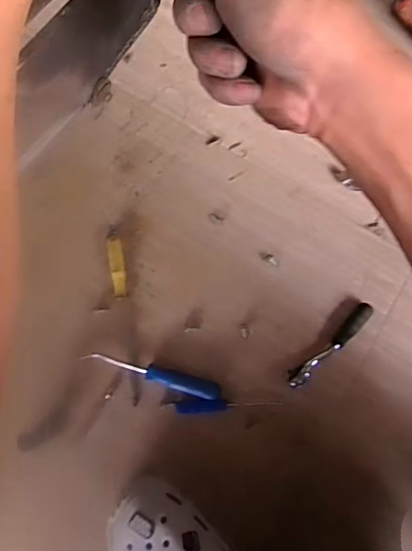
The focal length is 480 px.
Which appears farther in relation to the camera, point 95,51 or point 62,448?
point 62,448

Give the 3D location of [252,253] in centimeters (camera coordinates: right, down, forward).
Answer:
(6.4, -3.2, 67.4)

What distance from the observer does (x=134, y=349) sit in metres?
0.650

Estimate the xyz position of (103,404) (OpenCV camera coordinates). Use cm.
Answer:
(-13.2, 16.3, 63.2)

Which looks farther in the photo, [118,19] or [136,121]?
[136,121]

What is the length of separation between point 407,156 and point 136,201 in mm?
521

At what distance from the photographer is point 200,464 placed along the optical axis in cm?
62.7

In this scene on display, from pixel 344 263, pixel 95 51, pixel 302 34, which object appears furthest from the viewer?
pixel 344 263

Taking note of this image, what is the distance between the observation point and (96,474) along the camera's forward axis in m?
0.610

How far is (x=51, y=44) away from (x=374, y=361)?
55.0cm

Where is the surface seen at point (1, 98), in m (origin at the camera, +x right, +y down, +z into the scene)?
(-0.104, -0.090, 0.236)

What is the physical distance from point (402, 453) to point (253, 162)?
43.5 cm

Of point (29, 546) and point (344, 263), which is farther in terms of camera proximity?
point (344, 263)

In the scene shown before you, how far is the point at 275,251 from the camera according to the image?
679 mm

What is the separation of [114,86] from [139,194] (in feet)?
0.578

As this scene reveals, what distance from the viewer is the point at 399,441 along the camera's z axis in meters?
0.647

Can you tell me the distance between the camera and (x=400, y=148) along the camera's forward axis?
0.697 ft

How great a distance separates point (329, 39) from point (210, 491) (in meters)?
0.562

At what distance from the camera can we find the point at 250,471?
62.0cm

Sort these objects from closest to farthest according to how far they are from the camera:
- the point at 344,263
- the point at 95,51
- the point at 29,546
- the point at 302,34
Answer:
the point at 302,34 < the point at 95,51 < the point at 29,546 < the point at 344,263

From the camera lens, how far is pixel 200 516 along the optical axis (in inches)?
23.81

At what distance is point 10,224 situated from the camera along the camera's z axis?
263 millimetres

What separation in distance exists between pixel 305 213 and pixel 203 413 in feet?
1.008
